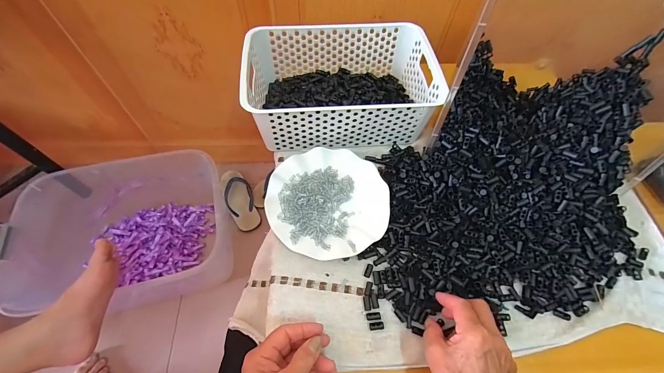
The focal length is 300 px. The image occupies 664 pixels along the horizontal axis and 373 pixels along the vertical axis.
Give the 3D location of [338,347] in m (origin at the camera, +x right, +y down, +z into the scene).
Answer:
(0.008, 0.203, 0.372)

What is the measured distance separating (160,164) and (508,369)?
99.2 centimetres

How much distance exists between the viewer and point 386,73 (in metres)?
0.600

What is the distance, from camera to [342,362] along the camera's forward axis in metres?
0.363

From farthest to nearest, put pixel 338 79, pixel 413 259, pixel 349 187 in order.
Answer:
pixel 338 79 > pixel 349 187 > pixel 413 259

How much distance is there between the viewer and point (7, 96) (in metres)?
0.752

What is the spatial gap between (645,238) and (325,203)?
0.491 meters

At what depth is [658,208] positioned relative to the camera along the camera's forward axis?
0.481 meters

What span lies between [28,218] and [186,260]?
1.743 feet

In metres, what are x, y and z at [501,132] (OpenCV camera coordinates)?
(0.255, -0.082, 0.443)

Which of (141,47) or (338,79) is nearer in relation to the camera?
(338,79)

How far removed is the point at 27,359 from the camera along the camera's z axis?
0.478 meters

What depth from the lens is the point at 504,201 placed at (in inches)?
17.03

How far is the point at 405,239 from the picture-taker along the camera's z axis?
0.424 meters

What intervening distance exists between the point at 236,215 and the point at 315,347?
0.694m

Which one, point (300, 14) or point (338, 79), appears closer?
point (338, 79)

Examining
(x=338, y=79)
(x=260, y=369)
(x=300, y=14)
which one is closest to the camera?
(x=260, y=369)

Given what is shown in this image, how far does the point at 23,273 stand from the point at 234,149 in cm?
65.7

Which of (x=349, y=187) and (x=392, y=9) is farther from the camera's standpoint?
(x=392, y=9)

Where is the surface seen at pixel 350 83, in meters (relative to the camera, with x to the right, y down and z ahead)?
(0.035, -0.193, 0.552)

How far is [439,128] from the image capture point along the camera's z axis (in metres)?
0.438

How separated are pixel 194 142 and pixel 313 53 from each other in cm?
59.5

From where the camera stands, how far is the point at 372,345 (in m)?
0.374
